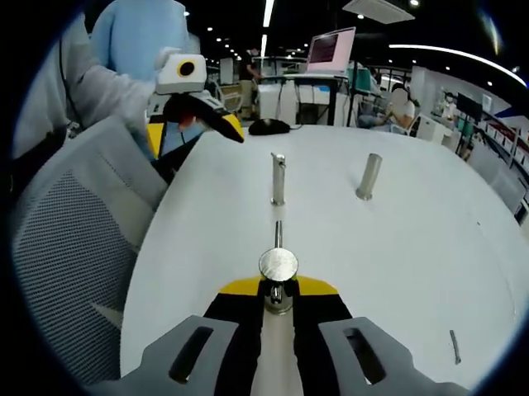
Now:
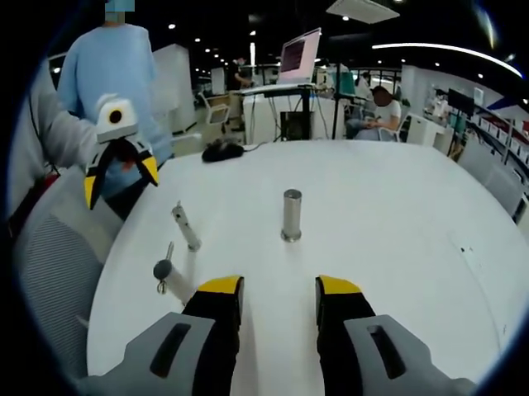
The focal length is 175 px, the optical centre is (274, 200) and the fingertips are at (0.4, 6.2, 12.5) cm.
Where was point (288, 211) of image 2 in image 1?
[369, 170]
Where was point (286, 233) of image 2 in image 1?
[361, 191]
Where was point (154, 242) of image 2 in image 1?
[212, 208]
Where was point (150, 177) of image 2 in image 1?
[234, 133]
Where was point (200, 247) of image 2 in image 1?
[283, 202]
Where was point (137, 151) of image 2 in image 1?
[211, 107]
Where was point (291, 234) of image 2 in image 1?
[366, 192]
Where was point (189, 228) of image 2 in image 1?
[282, 180]
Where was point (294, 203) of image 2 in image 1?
[376, 162]
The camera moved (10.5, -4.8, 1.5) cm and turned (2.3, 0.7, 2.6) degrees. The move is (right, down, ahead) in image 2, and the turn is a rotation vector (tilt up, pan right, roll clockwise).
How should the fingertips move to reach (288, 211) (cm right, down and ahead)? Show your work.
Match in image 1: (369, 170)
Lens distortion: too large to triangulate
Estimated depth: about 19.0 cm
Right of the camera = (x - centre x) * depth / focal length = (288 - 274) * 19.0 / 175 = 1.5 cm
Down from the camera = (y - centre y) * depth / focal length = (211 - 200) * 19.0 / 175 = 1.2 cm
From the fingertips = (right, down, depth) - fingertips = (1.5, 1.2, 19.0) - (0.4, 6.2, 12.5) = (1.1, -5.0, 6.5) cm
If I closed now, would that point be between the fingertips? no
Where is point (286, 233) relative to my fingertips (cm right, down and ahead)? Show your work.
Match in image 1: (361, 191)
Lens distortion: too large to triangulate
Estimated depth: about 21.3 cm
Right of the camera = (x - centre x) * depth / focal length = (286 - 274) * 21.3 / 175 = 1.5 cm
Down from the camera = (y - centre y) * depth / focal length = (233 - 200) * 21.3 / 175 = 4.0 cm
From the fingertips = (right, down, depth) - fingertips = (1.5, 4.0, 21.3) - (0.4, 6.2, 12.5) = (1.1, -2.2, 8.8) cm
If I closed now, would that point be between the fingertips? no
